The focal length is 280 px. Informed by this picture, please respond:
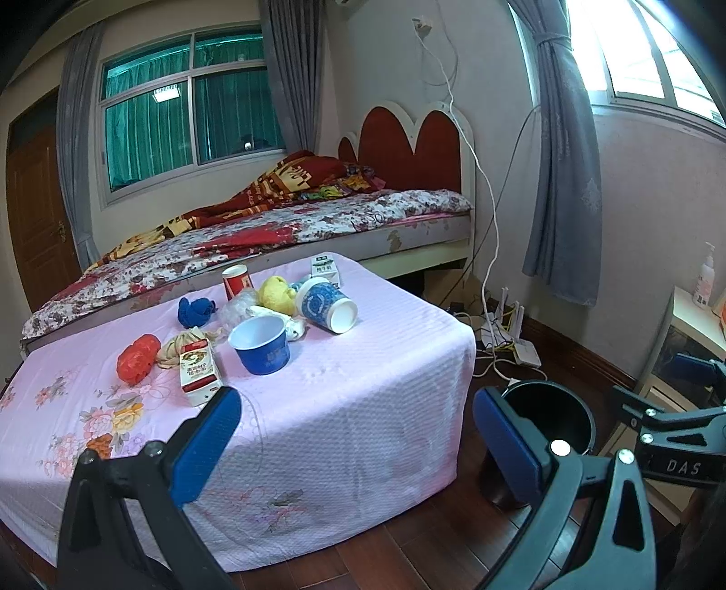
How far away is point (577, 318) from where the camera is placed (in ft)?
2.650

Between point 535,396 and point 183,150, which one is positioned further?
point 183,150

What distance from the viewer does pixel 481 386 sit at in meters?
0.838

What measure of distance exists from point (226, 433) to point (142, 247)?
1.565 meters

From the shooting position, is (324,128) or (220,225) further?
(324,128)

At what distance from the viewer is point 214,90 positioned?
153.5 centimetres

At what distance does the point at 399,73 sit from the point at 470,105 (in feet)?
1.981

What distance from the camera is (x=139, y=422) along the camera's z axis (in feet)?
0.881

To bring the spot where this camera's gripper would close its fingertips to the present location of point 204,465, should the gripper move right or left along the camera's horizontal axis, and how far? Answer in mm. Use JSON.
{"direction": "left", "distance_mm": 54}

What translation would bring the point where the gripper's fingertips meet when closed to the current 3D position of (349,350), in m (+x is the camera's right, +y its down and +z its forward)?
(-0.007, 0.022, 0.250)

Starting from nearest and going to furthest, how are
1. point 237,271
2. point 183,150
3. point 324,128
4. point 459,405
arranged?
1. point 459,405
2. point 237,271
3. point 183,150
4. point 324,128

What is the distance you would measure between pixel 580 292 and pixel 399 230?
66.3cm

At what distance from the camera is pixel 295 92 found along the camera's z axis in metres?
1.708

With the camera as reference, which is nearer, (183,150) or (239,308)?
(239,308)

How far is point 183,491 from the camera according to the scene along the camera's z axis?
0.207 ft

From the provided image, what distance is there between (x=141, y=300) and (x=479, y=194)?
4.459 feet

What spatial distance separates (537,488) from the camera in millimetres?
57

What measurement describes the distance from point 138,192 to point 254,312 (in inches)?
82.99

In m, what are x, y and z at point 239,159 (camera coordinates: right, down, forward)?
(-0.912, -1.185, 1.837)

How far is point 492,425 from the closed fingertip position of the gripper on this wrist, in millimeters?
67

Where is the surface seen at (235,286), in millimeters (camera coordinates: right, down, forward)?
(-233, -45, 511)

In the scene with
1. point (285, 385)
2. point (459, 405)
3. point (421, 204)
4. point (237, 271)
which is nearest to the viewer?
point (285, 385)

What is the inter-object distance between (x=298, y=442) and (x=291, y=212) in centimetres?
112.4

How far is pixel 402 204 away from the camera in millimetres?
992

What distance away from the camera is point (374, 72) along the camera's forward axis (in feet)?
4.459

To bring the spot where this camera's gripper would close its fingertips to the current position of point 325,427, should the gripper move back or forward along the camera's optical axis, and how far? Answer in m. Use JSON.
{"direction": "forward", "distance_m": 0.179}

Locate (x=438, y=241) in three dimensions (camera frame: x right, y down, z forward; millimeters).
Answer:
(344, -281, 1084)
